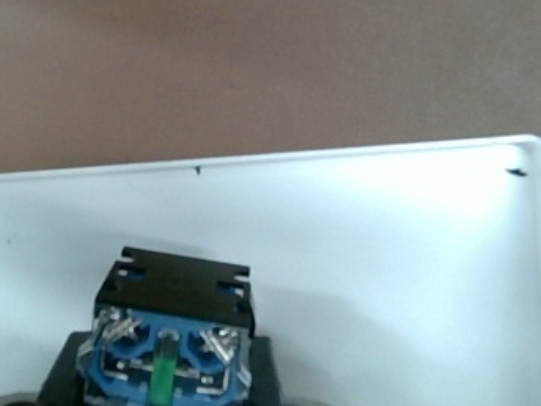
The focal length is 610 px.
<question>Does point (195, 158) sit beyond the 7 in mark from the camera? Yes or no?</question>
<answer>yes</answer>
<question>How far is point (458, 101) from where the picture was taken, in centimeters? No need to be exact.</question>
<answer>38 cm</answer>
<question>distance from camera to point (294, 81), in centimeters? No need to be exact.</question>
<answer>39 cm</answer>
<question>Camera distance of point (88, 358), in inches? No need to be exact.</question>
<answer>5 in</answer>
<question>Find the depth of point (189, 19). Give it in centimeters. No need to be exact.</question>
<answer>39 cm</answer>
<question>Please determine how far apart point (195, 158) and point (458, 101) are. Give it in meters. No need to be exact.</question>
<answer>0.17 m</answer>
